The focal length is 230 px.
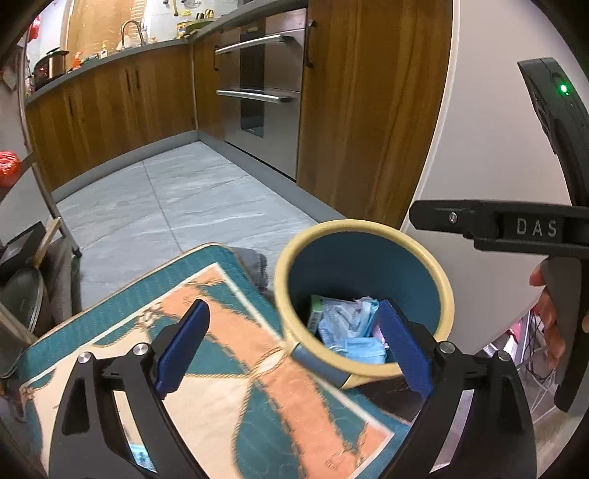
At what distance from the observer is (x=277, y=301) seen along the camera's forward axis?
25.4cm

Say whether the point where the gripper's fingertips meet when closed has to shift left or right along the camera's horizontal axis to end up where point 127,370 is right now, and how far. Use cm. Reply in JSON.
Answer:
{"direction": "left", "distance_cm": 5.5}

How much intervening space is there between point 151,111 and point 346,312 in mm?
1514

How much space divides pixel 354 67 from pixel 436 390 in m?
0.572

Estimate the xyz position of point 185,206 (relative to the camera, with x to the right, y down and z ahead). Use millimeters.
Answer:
(-421, -140, 824)

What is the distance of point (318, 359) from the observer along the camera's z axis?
20.6 cm

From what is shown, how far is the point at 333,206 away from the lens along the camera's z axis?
0.666 m

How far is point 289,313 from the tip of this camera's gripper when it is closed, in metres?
0.119

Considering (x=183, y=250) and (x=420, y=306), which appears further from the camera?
(x=183, y=250)

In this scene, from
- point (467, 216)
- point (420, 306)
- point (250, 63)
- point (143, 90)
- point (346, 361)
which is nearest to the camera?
point (467, 216)

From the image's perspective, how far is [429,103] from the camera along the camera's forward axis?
0.316 metres

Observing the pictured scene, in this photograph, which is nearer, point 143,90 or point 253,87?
point 253,87

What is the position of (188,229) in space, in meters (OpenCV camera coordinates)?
(-0.357, -0.042, 0.726)

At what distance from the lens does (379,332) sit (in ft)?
1.193

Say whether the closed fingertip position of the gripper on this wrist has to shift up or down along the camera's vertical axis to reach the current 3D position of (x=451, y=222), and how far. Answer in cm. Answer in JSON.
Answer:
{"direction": "up", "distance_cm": 4.4}

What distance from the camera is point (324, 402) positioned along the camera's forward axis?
191 mm

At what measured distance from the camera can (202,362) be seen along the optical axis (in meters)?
0.220

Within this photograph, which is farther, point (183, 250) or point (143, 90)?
point (143, 90)

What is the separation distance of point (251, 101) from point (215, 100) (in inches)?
14.83

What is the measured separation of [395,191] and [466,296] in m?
0.281

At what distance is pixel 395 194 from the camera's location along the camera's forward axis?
480 mm

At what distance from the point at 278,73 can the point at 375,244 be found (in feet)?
1.991

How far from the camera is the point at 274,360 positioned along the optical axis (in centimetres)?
22.7

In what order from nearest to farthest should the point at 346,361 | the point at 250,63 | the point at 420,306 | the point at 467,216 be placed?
1. the point at 467,216
2. the point at 346,361
3. the point at 420,306
4. the point at 250,63

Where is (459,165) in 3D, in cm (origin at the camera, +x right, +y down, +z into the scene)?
(24.5, -11.2, 25.1)

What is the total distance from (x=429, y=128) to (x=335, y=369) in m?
0.441

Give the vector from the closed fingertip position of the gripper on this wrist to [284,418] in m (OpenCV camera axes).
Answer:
(-0.008, 0.144, 0.049)
